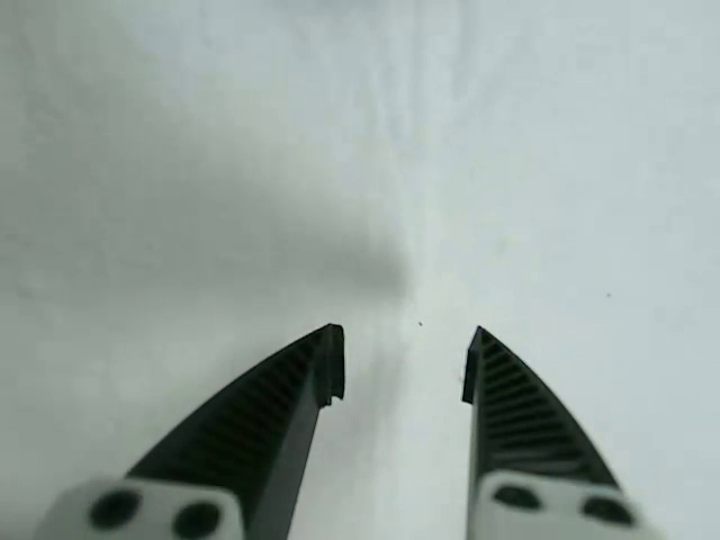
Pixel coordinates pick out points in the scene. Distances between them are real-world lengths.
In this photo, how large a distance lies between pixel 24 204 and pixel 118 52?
4.8cm

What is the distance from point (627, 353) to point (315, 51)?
12.8cm

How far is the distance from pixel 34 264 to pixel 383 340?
99 millimetres

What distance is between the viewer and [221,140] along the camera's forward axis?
0.135 meters

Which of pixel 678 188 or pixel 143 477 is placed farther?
pixel 678 188

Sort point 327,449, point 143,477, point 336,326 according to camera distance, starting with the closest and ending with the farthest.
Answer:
point 143,477, point 336,326, point 327,449

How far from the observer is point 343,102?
0.442ft

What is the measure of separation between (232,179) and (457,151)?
0.203 feet

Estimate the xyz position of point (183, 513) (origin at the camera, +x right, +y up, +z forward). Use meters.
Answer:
(-0.027, -0.035, 0.072)

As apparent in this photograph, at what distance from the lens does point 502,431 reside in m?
0.093

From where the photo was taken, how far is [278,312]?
147 mm

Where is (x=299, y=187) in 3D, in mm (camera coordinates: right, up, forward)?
(-20, 23, 139)

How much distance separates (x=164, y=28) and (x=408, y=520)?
0.161 meters

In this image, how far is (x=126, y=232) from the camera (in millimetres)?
139

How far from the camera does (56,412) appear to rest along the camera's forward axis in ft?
0.491

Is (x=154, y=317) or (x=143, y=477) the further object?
(x=154, y=317)

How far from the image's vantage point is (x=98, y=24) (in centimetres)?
12.6

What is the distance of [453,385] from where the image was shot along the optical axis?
15.6cm

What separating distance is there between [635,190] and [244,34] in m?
0.115

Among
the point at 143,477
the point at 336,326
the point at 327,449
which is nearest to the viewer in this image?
the point at 143,477

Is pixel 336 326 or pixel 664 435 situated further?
pixel 664 435

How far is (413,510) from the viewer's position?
0.543ft

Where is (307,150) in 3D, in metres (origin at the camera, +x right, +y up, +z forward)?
(-0.017, 0.033, 0.137)
